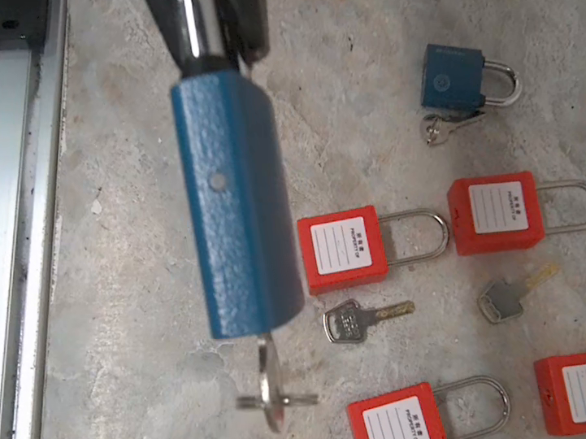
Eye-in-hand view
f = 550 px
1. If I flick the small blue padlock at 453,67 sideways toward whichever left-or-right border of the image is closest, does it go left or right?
Right.
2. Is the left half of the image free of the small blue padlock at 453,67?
Yes.
